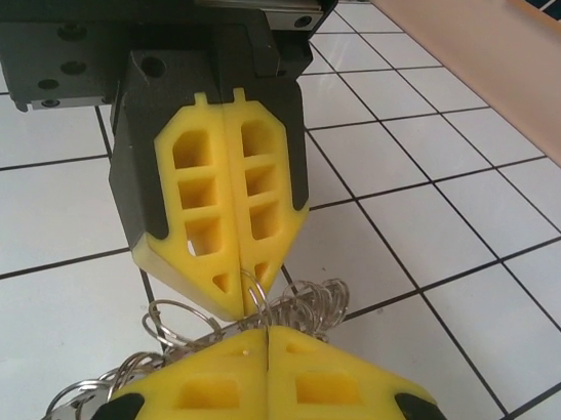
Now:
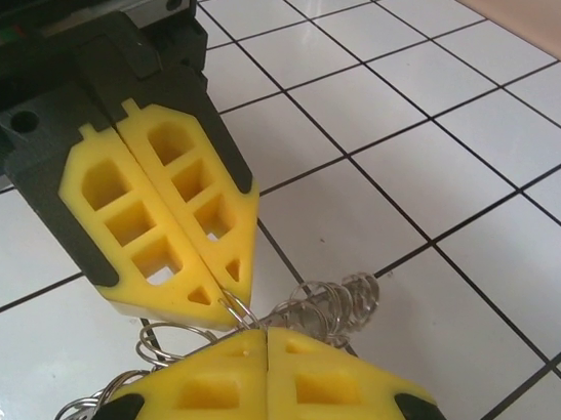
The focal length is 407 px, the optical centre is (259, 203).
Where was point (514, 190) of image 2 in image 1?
[495, 259]
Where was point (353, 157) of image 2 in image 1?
[360, 201]
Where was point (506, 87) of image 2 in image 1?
[499, 169]
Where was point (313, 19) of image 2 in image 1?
[340, 73]
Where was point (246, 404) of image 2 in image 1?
on the gripper
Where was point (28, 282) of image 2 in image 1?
[49, 252]
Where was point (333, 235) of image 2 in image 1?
[334, 266]
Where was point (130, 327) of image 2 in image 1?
[138, 310]
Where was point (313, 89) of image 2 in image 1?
[332, 134]
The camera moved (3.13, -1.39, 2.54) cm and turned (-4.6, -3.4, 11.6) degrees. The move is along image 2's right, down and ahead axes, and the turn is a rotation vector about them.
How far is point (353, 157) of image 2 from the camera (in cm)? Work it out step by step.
Match in image 1: (360, 201)
Lens distortion: small
Without the rotation = (360, 201) rotated by (4.6, 3.4, -11.6) degrees = (381, 145)
Disparity in x = 381 - 353 = 28 px
Pixels from centre = 381 - 259 = 122 px
Depth = (focal length * move right - pixels from centre * move ahead) / disparity = (407 * 3.13 - 122 * 2.54) / 28 = (1273.91 - 309.88) / 28 = 964.03 / 28 = 34.4 cm
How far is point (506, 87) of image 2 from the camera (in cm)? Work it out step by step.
Match in image 1: (499, 169)
Lens distortion: small
Without the rotation = (499, 169) rotated by (4.6, 3.4, -11.6) degrees = (521, 81)
Disparity in x = 521 - 506 = 15 px
Pixels from centre = 521 - 259 = 262 px
Depth = (focal length * move right - pixels from centre * move ahead) / disparity = (407 * 3.13 - 262 * 2.54) / 15 = (1273.91 - 665.48) / 15 = 608.43 / 15 = 40.6 cm
